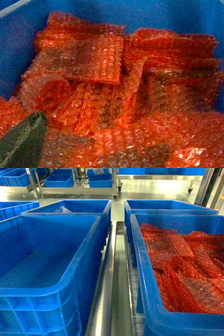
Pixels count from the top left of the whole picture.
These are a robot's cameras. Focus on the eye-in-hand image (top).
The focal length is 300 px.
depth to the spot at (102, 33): 0.510 m.
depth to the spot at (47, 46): 0.483 m.
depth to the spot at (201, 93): 0.447 m.
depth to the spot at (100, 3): 0.529 m.
